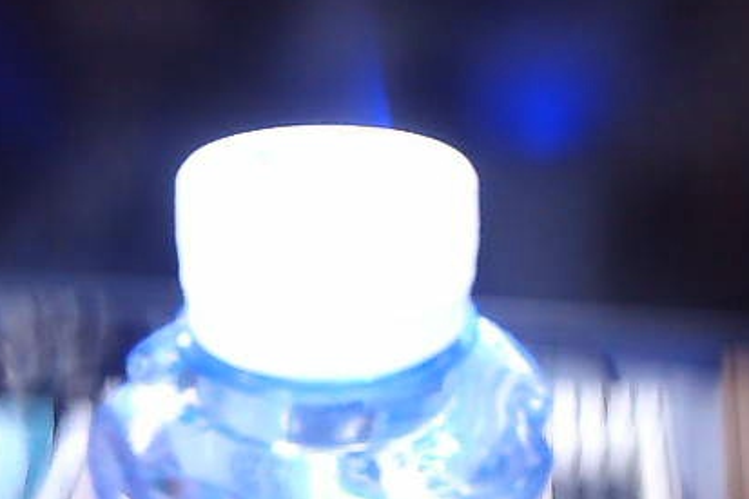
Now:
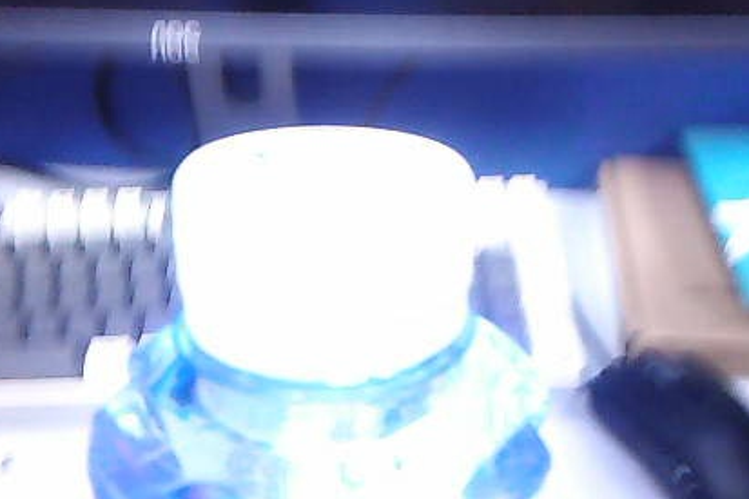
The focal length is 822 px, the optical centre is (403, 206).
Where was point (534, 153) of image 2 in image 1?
[661, 356]
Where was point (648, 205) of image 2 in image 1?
out of view
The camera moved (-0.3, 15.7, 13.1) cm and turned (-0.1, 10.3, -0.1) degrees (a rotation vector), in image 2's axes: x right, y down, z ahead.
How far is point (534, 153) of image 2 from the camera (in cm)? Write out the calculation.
Match in image 1: (661, 356)
Lens distortion: small
With the camera's turn undone = (661, 356) rotated by (0.1, -10.3, 0.1) degrees = (505, 349)
Disparity in y = 349 - 153 = 196 px
Pixels from centre = 349 - 206 = 143 px
Depth = (focal length × move down - pixels from centre × move ahead) / disparity = (822 × 15.7 - 143 × 13.1) / 196 = (12905.4 - 1873.3) / 196 = 11032.1 / 196 = 56.3 cm
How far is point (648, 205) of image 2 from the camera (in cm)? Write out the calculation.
Match in image 1: out of view, so can't triangulate
Depth by eye ≈ 52.0 cm
